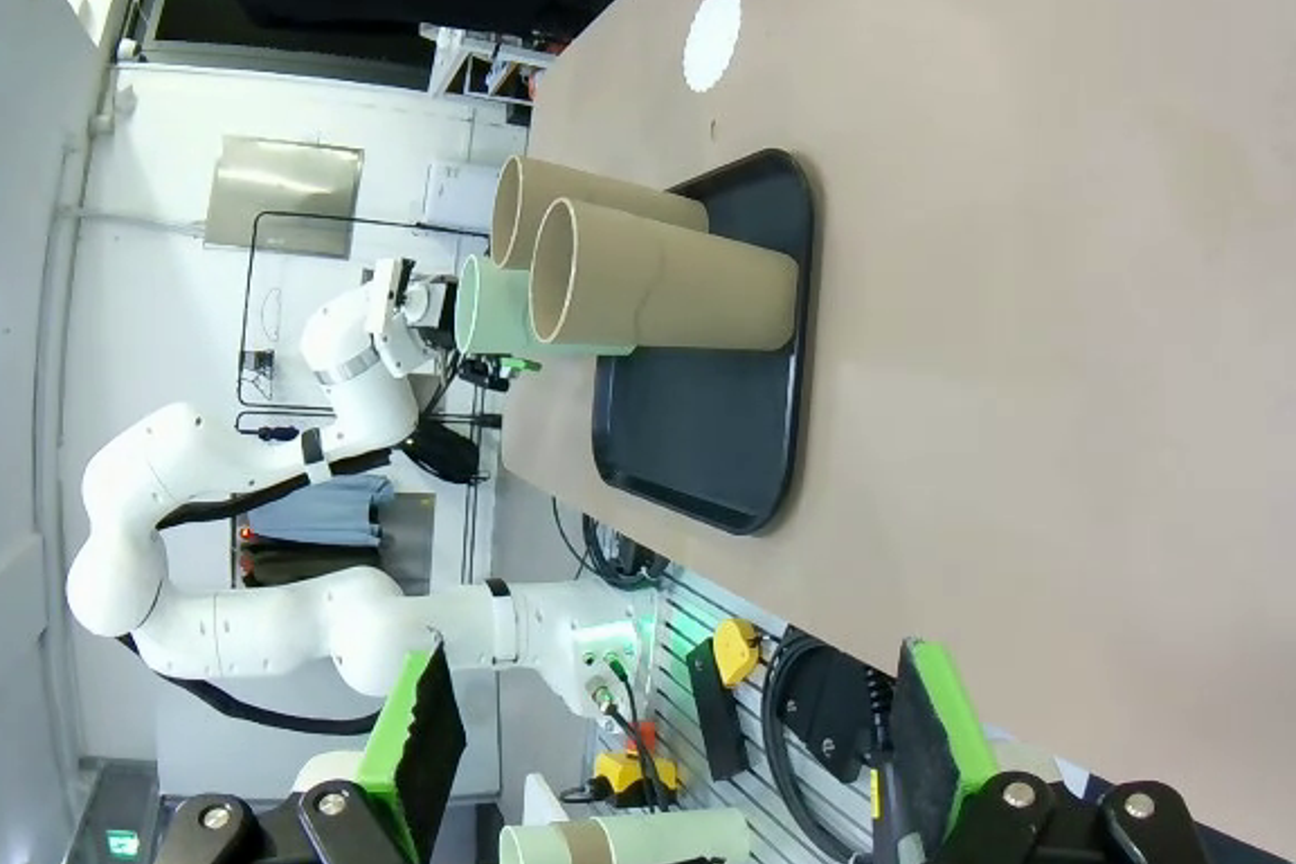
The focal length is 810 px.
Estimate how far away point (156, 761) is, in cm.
377.5
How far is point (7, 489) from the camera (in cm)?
292.3
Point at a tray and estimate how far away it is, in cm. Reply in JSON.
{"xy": [696, 426], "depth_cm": 63.4}
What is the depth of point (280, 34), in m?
3.813
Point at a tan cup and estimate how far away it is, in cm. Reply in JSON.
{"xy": [617, 280], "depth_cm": 44.4}
